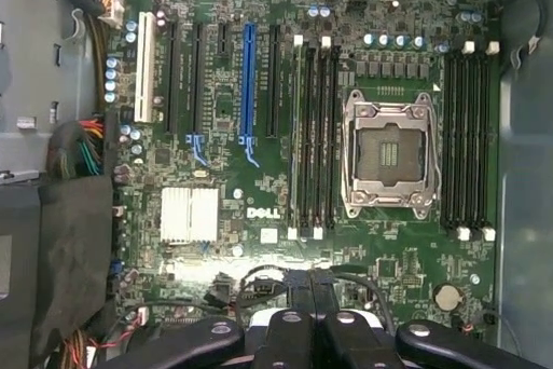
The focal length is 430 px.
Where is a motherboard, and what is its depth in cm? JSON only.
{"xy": [308, 115], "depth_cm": 34.6}
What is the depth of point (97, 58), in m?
0.339
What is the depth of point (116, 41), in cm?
34.5
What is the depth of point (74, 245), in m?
0.261
